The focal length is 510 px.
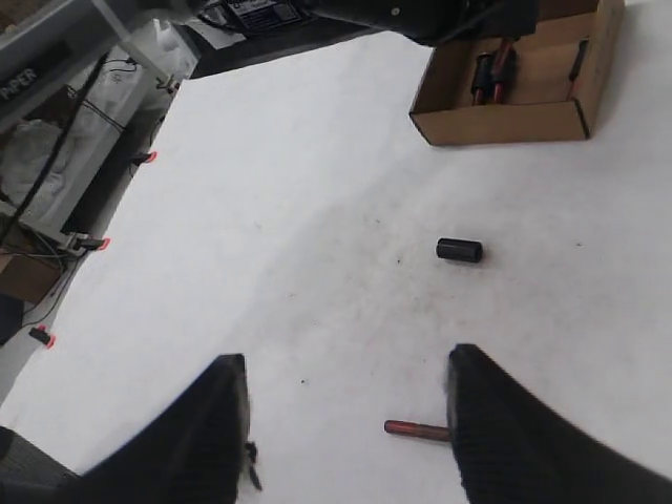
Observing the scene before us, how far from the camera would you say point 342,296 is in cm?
48.6

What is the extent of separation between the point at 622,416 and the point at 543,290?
0.321ft

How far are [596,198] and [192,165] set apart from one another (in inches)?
22.11

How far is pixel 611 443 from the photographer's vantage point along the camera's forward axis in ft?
1.035

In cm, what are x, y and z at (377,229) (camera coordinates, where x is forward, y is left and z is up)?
(50.2, -3.6, 0.3)

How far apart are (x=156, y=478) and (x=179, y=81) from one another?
9.517ft

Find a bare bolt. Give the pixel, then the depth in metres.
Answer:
(413,427), 0.383 metres

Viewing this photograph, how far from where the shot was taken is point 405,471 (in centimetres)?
37.6

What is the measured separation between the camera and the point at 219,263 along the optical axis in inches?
24.27

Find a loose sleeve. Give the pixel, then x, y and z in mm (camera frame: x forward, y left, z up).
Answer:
[461, 250], at (423, -99, -14)

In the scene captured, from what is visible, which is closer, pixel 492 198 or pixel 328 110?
pixel 492 198

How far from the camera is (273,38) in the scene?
820mm

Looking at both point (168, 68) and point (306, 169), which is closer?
point (306, 169)

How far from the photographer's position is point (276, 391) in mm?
476

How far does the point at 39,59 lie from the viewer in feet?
1.000

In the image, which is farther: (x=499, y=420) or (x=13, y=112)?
(x=13, y=112)

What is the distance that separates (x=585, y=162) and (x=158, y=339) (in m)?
0.490

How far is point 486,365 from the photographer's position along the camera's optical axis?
0.095 m

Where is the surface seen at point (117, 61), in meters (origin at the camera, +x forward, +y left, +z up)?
(2.664, 1.142, 0.878)
